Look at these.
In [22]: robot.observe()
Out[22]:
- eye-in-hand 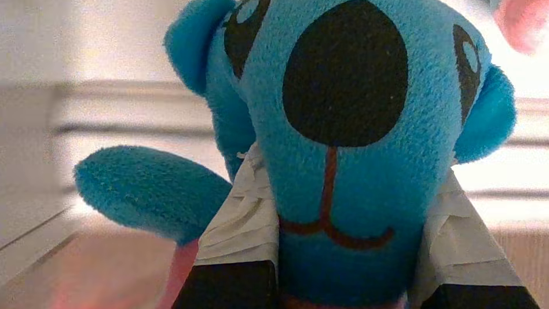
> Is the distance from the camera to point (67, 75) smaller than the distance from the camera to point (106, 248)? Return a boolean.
true
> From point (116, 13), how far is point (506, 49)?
253 mm
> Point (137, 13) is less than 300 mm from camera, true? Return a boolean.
true
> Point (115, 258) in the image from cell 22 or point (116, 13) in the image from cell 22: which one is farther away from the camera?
point (115, 258) in the image from cell 22
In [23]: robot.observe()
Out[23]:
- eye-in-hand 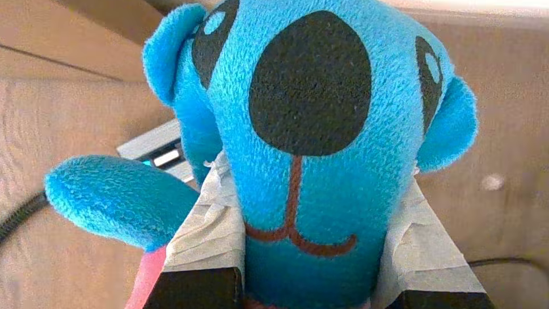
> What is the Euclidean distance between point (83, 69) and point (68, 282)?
408 mm
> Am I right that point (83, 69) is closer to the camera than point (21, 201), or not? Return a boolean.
true
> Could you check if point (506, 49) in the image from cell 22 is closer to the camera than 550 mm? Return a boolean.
true
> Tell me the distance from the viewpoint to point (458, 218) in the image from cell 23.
611 mm
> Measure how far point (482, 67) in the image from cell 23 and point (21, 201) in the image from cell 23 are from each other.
838 mm
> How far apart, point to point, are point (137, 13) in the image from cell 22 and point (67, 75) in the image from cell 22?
56 mm
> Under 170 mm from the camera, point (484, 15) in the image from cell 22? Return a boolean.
false
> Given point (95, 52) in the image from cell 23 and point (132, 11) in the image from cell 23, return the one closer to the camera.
point (132, 11) in the image from cell 23
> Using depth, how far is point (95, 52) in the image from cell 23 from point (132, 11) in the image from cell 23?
97 mm
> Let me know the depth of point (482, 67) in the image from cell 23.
596 mm
